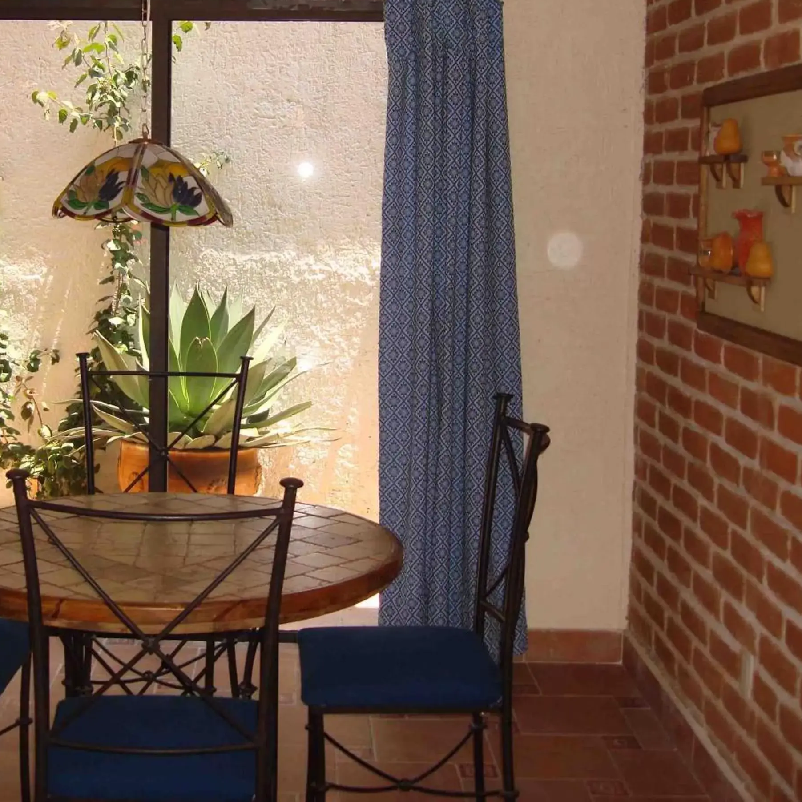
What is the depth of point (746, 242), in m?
2.81
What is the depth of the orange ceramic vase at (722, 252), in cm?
291.8
